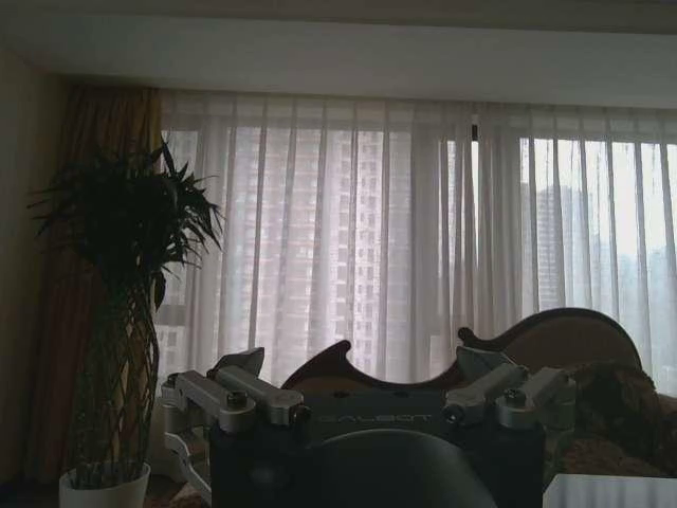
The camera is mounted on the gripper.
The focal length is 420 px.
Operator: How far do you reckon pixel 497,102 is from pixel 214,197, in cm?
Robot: ~181.0 cm
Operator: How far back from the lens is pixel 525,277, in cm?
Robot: 254.9 cm or so.
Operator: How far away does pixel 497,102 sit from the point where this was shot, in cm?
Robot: Pixel 497,102 sits about 251.4 cm away.
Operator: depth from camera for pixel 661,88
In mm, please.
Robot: That's 2237 mm.
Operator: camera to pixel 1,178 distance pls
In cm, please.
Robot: Roughly 200.1 cm from the viewpoint.
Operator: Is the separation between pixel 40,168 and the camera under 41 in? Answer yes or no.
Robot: no
